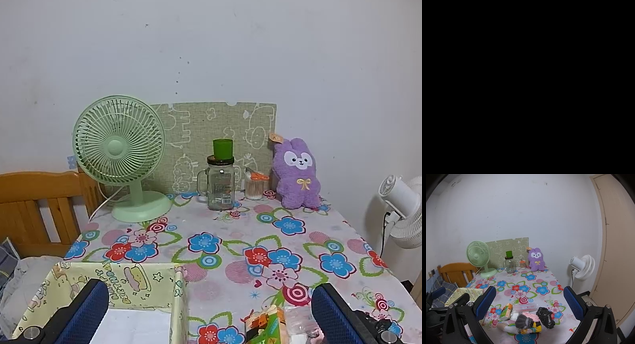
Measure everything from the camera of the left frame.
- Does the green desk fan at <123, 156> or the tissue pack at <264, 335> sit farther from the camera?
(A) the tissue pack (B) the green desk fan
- B
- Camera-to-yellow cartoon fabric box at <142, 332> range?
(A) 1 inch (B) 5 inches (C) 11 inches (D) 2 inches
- C
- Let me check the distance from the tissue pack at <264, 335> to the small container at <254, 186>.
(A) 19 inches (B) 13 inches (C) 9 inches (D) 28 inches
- A
